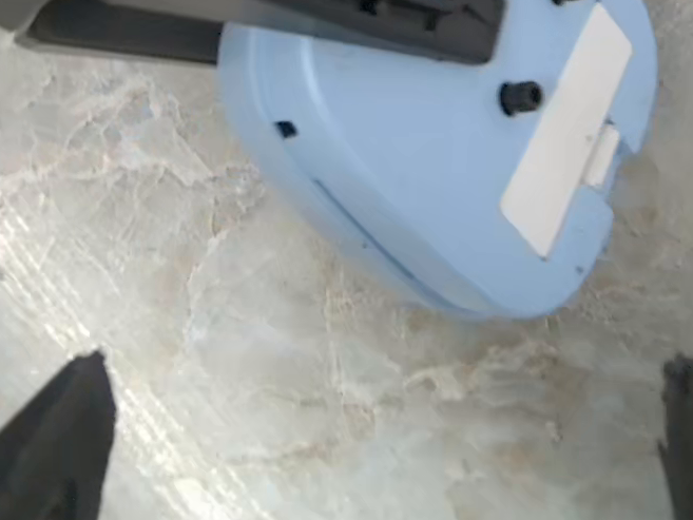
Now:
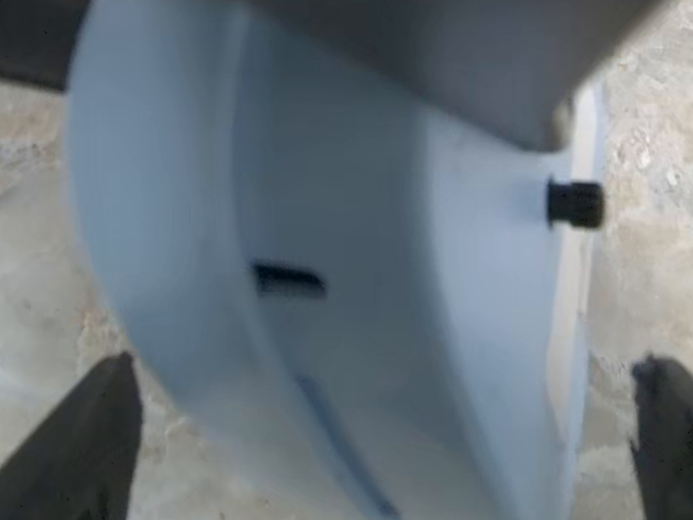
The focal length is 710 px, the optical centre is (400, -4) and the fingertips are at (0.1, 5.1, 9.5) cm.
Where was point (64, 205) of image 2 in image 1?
[290, 204]
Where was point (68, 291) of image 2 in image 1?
[310, 271]
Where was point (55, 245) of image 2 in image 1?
[296, 237]
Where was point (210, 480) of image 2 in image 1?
[449, 430]
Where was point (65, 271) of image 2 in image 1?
[307, 257]
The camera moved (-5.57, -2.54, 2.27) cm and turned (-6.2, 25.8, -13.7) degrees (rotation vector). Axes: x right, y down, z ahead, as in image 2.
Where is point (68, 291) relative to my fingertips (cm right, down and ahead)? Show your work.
Same point in image 1: (310, 271)
Lens distortion: small
Corrected for the turn = (310, 271) rotated by (6.2, -25.8, 13.7) degrees = (-118, 155)
Shift in x = -118 - 68 = -186 px
Pixels from centre = -118 - 400 = -518 px
Depth = (focal length * move right - pixels from centre * move ahead) / shift = (710 * (-5.57) - (-518) * 2.27) / (-186) = (-3954.7 - (-1175.86)) / (-186) = -2778.84 / (-186) = 14.9 cm
Right of the camera ~ -7.0 cm
Down from the camera ~ 5.8 cm
Offset = (right, down, depth) - fingertips = (-7.0, 5.8, 14.9) - (0.1, 5.1, 9.5) = (-7.1, 0.7, 5.4) cm
Between the fingers? no
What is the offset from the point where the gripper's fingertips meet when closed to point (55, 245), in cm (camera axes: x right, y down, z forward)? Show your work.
Same point in image 1: (296, 237)
Lens distortion: small
Corrected for the turn = (296, 237) rotated by (6.2, -25.8, 13.7) degrees = (-129, 115)
Shift in x = -129 - 55 = -184 px
Pixels from centre = -129 - 400 = -529 px
Depth = (focal length * move right - pixels from centre * move ahead) / shift = (710 * (-5.57) - (-529) * 2.27) / (-184) = (-3954.7 - (-1200.83)) / (-184) = -2753.87 / (-184) = 15.0 cm
Right of the camera ~ -7.2 cm
Down from the camera ~ 4.9 cm
Offset = (right, down, depth) - fingertips = (-7.2, 4.9, 15.0) - (0.1, 5.1, 9.5) = (-7.3, -0.2, 5.5) cm
Between the fingers? no
